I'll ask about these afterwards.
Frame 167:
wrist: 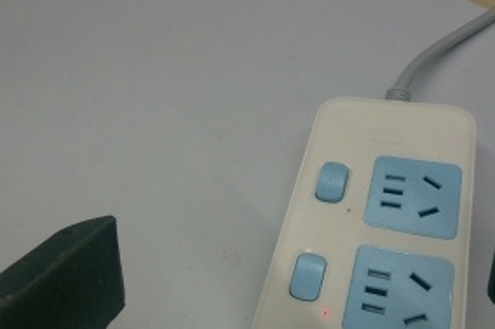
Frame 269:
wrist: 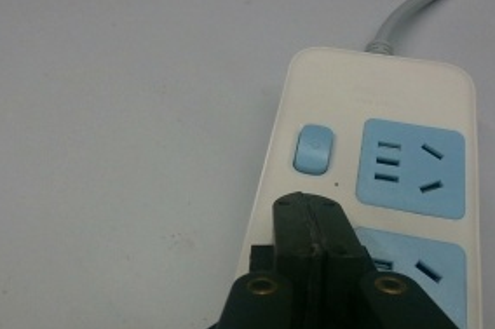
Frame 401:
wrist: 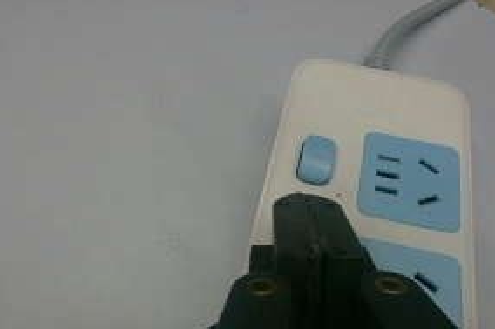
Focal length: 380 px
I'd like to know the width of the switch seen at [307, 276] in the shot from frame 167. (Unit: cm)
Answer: 1 cm.
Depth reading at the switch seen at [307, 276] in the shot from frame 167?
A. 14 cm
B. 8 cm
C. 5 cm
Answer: A. 14 cm
